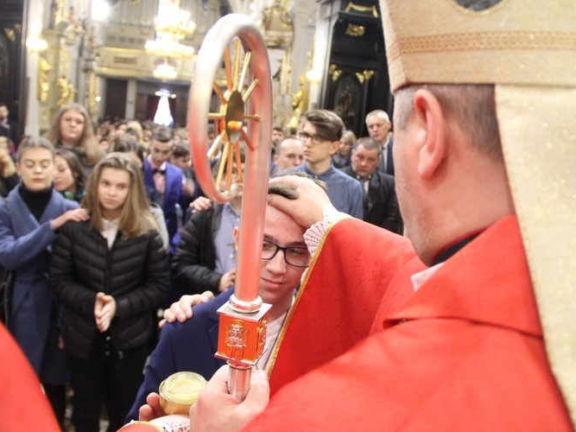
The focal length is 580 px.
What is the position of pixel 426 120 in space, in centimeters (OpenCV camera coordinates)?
(22, -15, 93)

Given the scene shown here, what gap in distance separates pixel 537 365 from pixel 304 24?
14.0 m

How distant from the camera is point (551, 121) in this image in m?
0.81

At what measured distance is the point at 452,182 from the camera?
0.91m

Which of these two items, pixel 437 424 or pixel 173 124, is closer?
pixel 437 424

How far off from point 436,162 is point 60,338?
2.94m

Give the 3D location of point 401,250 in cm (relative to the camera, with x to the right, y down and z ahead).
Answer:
(31, 9, 157)

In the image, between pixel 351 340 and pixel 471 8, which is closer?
pixel 471 8

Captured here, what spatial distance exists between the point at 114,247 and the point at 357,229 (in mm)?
1948

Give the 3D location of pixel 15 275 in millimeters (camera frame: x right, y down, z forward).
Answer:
(-1591, 346, 3423)

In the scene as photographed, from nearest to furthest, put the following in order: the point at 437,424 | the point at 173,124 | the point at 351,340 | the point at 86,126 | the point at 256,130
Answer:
the point at 437,424 < the point at 256,130 < the point at 351,340 < the point at 86,126 < the point at 173,124

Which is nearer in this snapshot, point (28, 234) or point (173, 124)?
point (28, 234)

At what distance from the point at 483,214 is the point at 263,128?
43 cm

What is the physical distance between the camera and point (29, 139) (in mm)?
3754

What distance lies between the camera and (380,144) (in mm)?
6324

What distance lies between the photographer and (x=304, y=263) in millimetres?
2043

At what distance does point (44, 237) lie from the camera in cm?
327

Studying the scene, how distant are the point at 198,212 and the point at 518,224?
2902mm

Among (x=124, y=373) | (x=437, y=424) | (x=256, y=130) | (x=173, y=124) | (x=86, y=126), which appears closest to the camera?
(x=437, y=424)

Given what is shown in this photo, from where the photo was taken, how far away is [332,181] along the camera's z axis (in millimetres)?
4041

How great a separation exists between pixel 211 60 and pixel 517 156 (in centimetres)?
46

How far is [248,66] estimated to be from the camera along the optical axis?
1048 mm

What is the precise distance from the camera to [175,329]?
209cm
